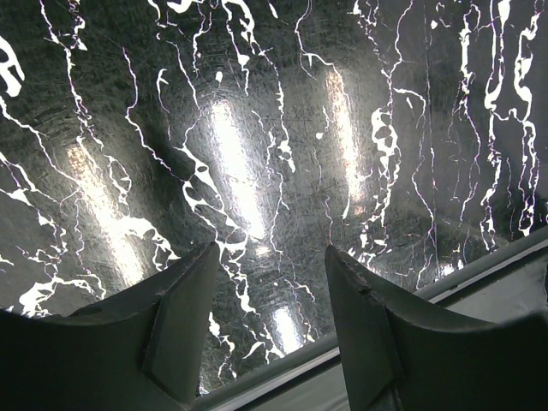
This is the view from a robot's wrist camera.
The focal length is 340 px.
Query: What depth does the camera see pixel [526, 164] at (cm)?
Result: It's about 36.8 cm away.
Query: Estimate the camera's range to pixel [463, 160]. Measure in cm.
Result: Maybe 33.3 cm.
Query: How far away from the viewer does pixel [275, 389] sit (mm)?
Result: 339 mm from the camera.
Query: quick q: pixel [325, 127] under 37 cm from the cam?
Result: yes
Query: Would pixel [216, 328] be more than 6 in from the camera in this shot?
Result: yes
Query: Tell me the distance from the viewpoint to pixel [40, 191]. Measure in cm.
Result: Its depth is about 21.3 cm.
